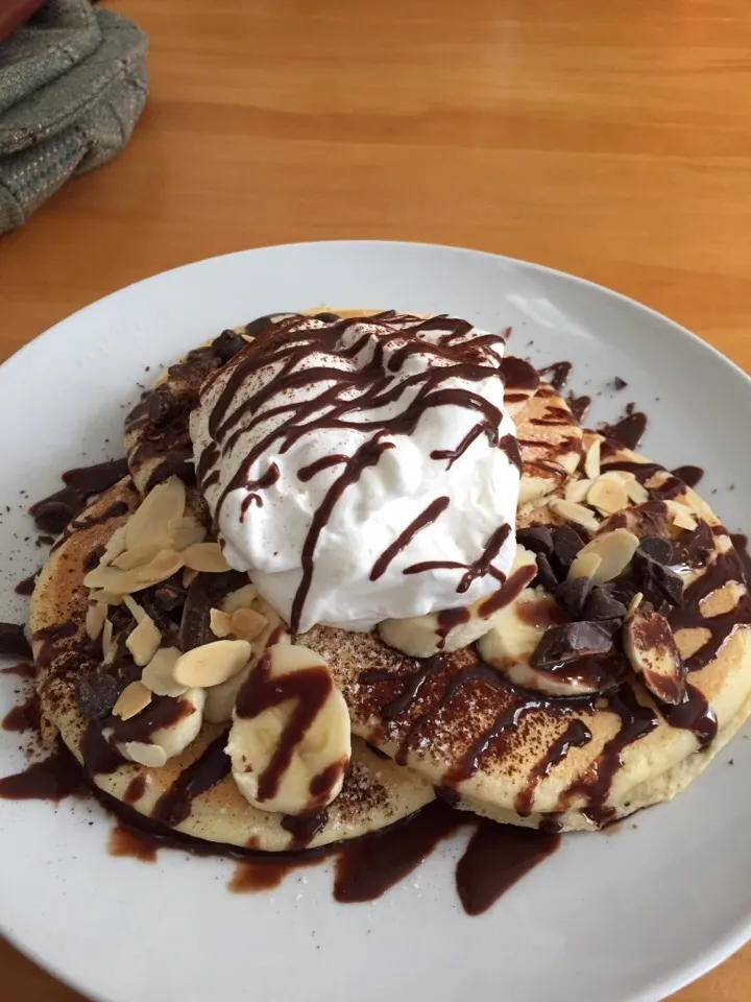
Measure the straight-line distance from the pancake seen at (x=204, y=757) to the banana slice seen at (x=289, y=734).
31 millimeters
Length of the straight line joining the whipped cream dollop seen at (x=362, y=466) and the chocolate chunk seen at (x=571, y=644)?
80 millimeters
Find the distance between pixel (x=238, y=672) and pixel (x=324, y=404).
84 millimeters
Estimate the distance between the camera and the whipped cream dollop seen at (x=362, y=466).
390 millimeters
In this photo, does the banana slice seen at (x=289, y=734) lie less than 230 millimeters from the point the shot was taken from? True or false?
false
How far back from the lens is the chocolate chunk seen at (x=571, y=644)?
390 millimeters
